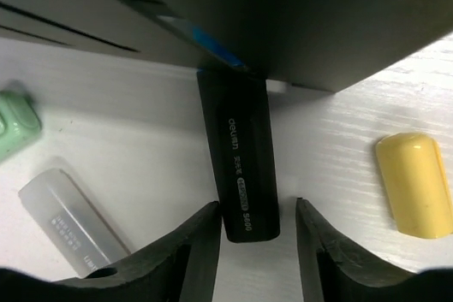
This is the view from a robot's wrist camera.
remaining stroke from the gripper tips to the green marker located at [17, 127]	1.0 inches
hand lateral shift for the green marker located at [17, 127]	4.1 inches to the left
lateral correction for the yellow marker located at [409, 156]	Right
